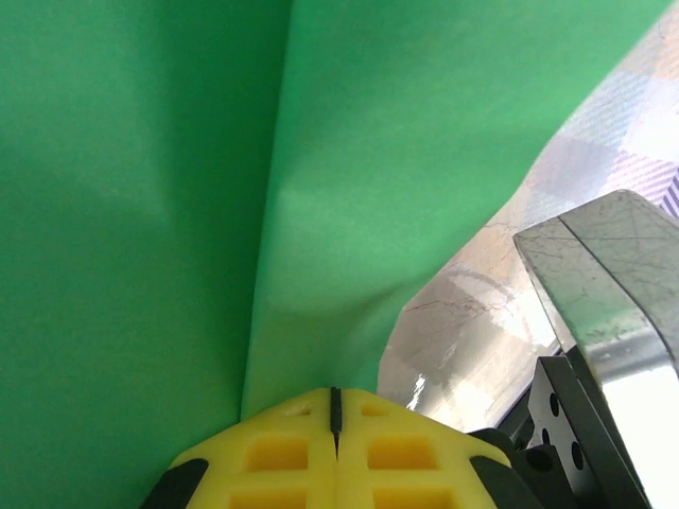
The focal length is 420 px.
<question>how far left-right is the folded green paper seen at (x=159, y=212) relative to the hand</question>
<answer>Should be 2.1 centimetres to the left.</answer>
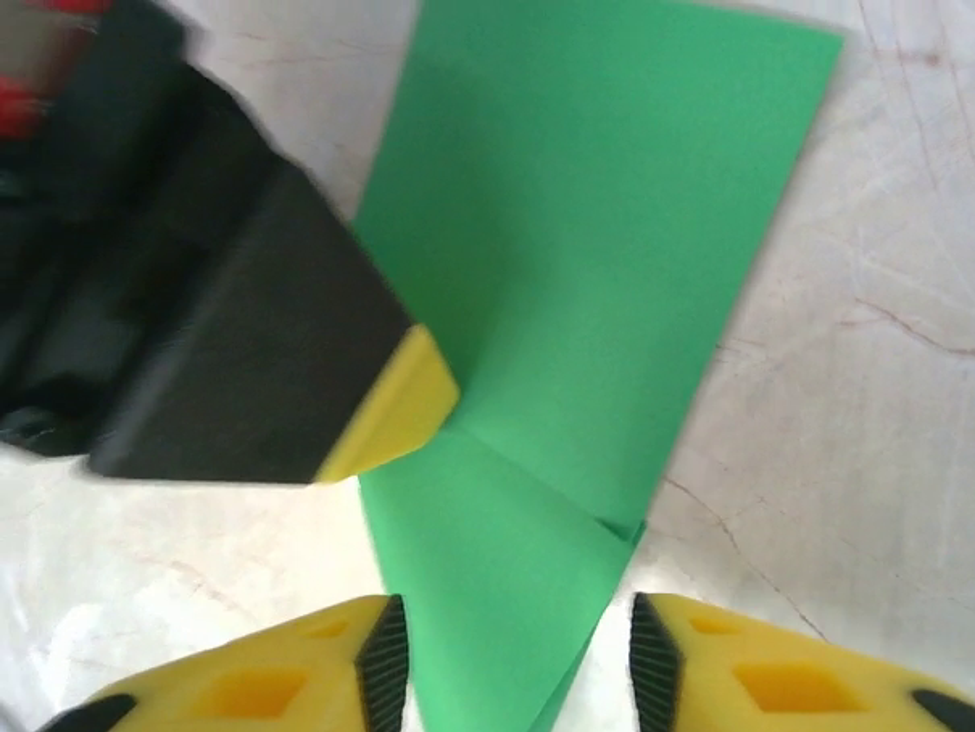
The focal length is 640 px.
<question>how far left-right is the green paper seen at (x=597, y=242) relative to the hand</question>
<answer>Should be 1.7 centimetres to the right.</answer>
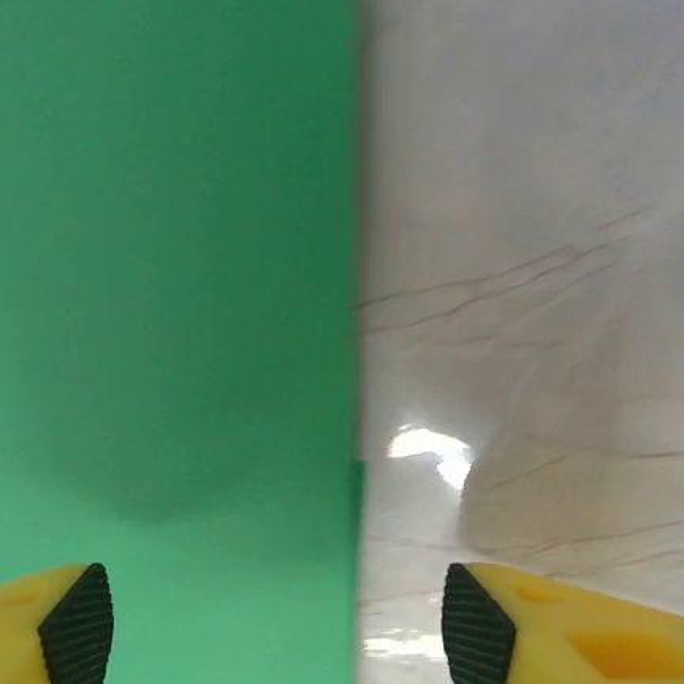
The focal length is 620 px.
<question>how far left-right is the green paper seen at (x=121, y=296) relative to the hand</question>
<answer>Should be 2.6 centimetres to the left.</answer>
